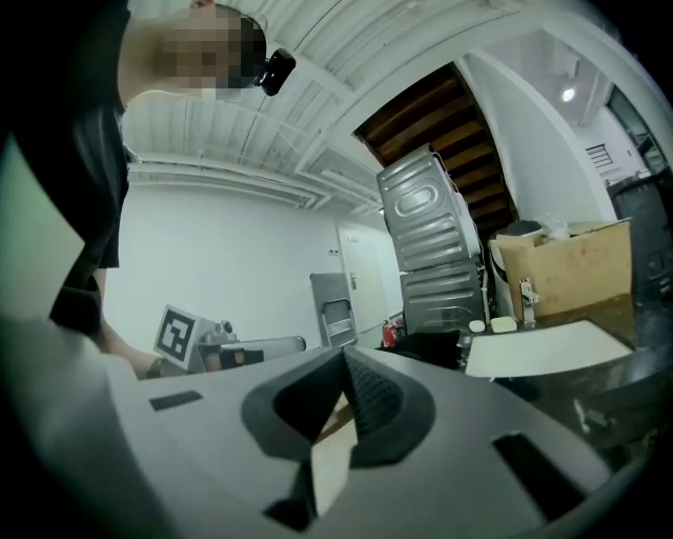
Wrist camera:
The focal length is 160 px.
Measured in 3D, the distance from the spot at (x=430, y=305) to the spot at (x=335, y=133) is 5.9 ft.
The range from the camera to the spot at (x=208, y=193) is 5.0 ft.
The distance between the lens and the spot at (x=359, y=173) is 7.6 ft.
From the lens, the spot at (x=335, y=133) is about 4.4 ft away.
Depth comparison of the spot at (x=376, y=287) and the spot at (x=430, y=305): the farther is the spot at (x=376, y=287).
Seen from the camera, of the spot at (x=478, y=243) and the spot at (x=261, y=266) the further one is the spot at (x=261, y=266).
